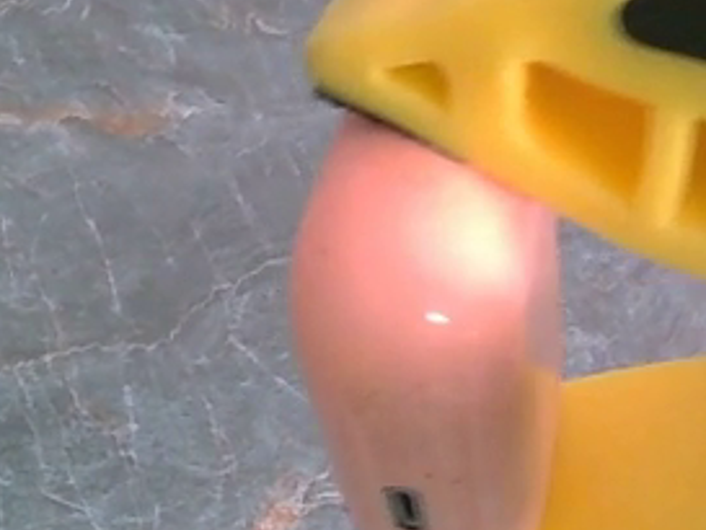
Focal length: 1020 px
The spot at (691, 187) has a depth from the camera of 7.5 cm.
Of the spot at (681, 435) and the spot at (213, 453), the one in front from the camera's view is the spot at (681, 435).
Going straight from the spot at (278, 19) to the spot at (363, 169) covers 22.6 cm.
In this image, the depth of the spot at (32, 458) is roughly 20.5 cm.
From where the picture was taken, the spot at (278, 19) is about 30.4 cm away.
